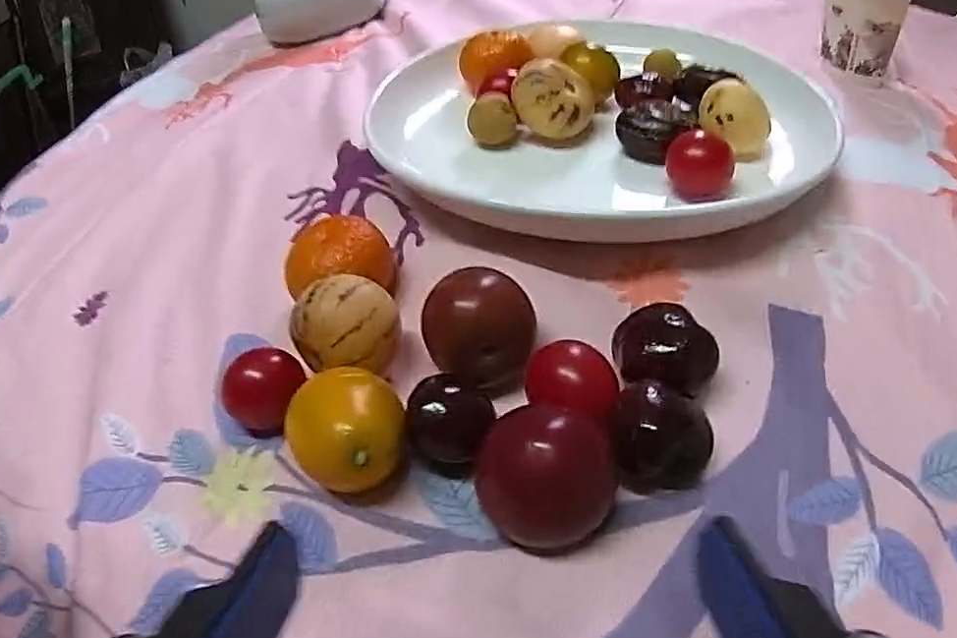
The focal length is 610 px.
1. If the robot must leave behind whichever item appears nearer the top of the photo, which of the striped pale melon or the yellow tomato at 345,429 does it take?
The yellow tomato
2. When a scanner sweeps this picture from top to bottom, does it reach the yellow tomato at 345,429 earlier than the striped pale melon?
No
